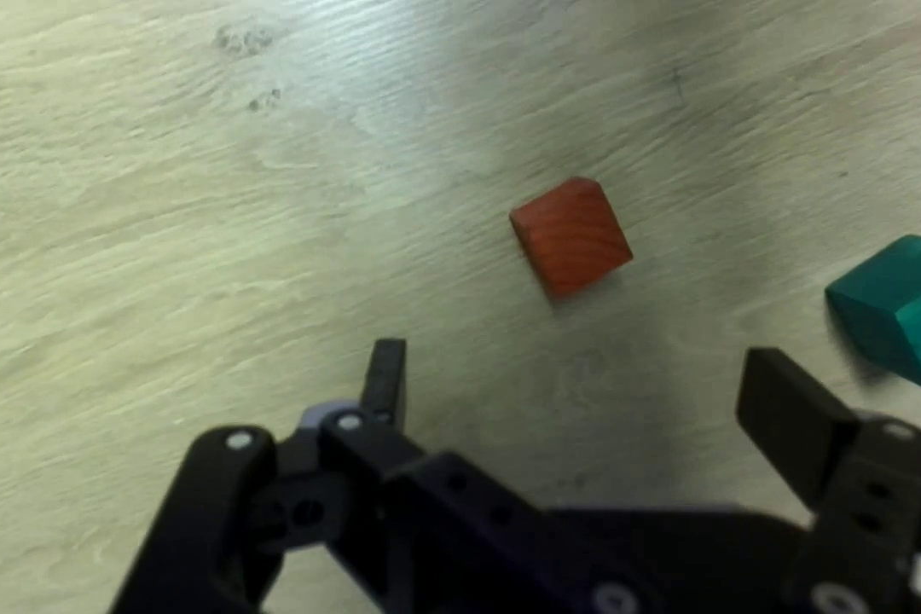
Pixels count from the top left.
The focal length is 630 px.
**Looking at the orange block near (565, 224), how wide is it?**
4.1 cm

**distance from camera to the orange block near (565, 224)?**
27.7 cm

